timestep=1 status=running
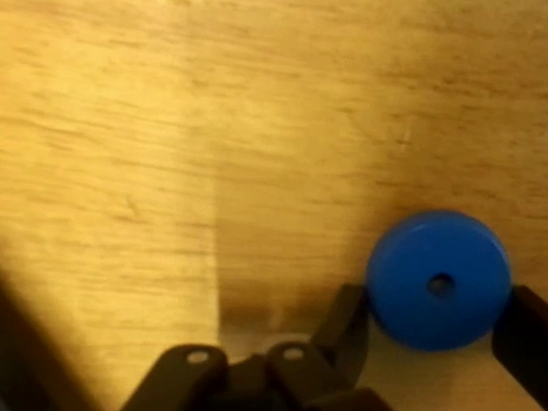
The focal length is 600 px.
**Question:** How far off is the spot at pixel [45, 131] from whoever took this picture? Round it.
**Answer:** ~0.16 m.

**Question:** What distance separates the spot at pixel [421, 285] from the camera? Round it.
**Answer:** ~0.15 m.

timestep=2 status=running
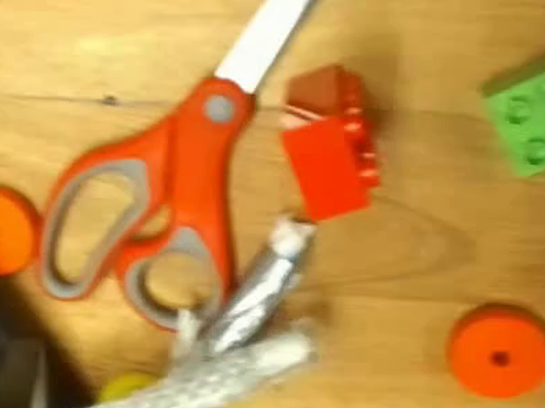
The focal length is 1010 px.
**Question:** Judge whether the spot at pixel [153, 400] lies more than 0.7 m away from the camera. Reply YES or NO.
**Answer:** NO.

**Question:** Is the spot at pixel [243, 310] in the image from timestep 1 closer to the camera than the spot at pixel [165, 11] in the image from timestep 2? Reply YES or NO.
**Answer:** YES.

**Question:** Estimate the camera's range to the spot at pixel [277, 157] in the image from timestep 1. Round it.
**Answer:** ~0.16 m.

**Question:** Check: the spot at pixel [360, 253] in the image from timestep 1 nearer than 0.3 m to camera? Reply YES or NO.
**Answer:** YES.

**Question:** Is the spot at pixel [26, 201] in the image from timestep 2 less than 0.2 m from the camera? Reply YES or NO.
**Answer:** NO.

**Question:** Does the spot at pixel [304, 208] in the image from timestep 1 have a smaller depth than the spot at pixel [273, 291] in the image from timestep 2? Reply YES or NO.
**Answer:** YES.

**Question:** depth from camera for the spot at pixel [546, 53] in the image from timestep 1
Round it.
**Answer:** ~0.14 m.

